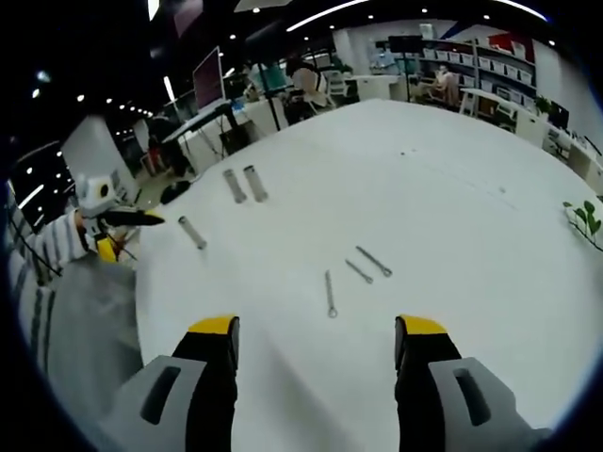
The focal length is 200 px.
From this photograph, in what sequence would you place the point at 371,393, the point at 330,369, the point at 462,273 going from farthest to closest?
the point at 462,273, the point at 330,369, the point at 371,393

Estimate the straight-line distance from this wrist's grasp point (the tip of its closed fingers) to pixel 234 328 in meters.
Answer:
0.058

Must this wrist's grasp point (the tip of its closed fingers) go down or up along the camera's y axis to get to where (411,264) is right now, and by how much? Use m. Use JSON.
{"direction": "up", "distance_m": 0.025}

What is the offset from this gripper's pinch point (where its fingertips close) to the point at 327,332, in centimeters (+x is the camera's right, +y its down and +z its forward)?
(1.0, 3.2, 4.0)

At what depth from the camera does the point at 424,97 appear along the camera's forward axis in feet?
9.338

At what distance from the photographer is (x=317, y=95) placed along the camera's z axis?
1.944 meters

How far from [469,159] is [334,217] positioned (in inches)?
13.50

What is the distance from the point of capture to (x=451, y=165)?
30.8 centimetres

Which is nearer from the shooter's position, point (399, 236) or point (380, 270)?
point (380, 270)

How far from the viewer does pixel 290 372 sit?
5.64 inches

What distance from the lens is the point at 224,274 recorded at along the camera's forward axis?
0.795ft

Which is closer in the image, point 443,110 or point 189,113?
point 443,110

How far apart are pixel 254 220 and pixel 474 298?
0.316 meters

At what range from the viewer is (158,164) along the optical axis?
9.710 feet

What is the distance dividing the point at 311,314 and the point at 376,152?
13.96 inches

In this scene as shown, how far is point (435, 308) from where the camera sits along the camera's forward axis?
0.153 m

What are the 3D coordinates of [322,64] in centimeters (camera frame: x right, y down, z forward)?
(30.0, -456.9, 409.1)

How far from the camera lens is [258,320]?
187 mm

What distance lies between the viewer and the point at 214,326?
0.281 feet

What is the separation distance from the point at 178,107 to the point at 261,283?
18.494 ft

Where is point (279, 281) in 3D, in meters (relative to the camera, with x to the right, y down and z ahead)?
(-0.037, 0.058, 0.219)

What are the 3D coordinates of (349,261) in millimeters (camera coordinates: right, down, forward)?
(41, 34, 217)

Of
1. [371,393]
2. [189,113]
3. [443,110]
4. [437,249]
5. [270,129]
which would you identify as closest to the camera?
[371,393]

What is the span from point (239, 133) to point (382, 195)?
0.822 meters

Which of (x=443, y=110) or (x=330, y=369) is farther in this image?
(x=443, y=110)

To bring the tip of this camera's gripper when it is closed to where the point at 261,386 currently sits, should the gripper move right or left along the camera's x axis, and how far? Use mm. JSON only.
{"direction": "left", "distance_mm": 50}

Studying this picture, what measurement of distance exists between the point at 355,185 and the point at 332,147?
18.8 centimetres
